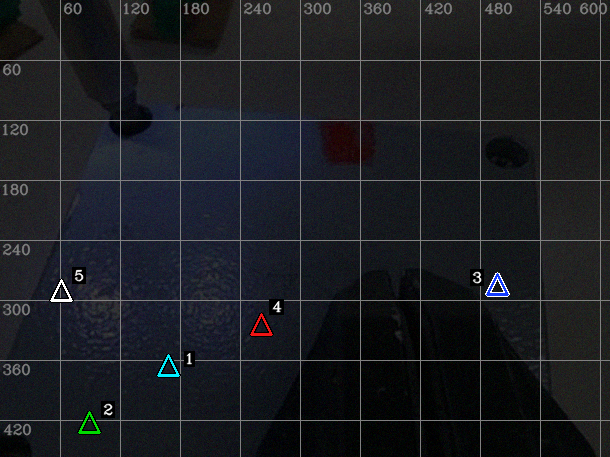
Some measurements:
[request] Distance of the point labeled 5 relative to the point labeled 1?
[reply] 21 millimetres.
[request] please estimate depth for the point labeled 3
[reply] 96 millimetres.
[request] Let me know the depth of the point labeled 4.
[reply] 94 millimetres.
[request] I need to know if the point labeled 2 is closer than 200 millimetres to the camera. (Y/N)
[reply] Y.
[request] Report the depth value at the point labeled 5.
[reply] 100 millimetres.
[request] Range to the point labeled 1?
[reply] 92 millimetres.
